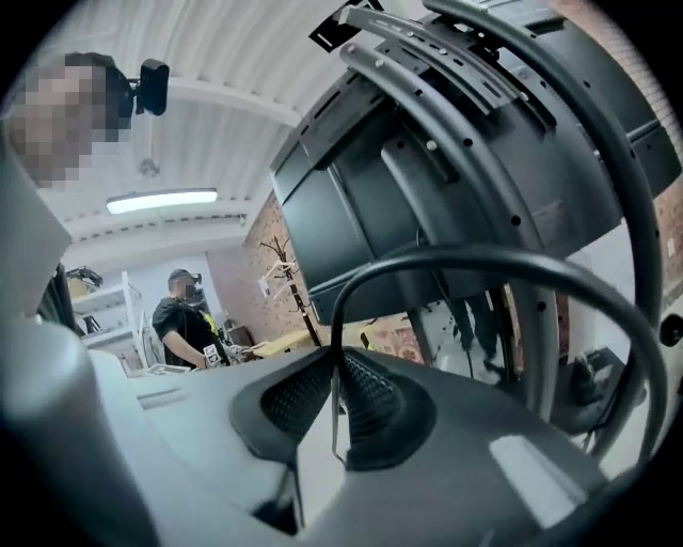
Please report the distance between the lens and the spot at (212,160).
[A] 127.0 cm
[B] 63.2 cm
[A]
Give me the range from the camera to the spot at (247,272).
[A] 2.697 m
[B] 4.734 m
[A]
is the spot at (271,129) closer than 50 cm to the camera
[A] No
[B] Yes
[A]
